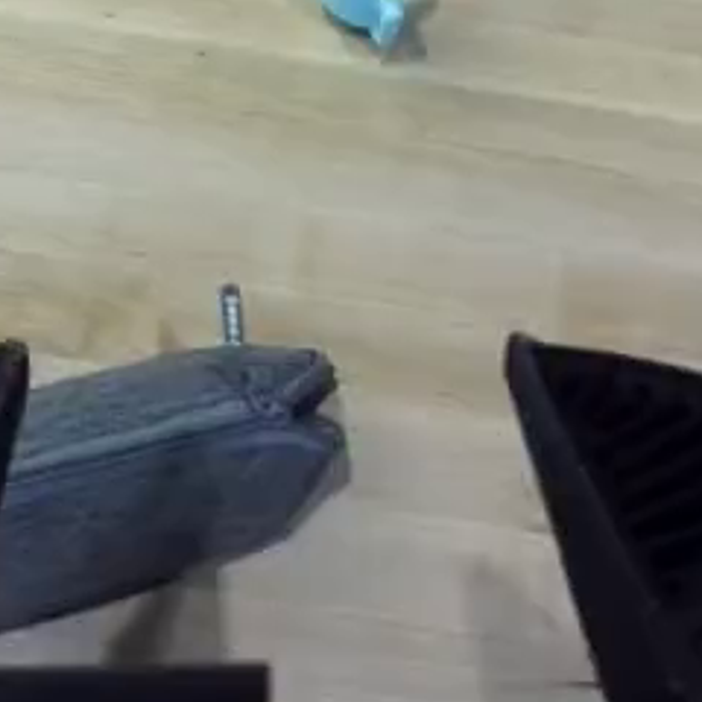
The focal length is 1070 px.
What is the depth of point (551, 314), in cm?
50.7
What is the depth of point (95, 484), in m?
0.369
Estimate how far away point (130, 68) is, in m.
0.552
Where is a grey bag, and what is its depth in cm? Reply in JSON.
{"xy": [176, 460], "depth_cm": 37.6}
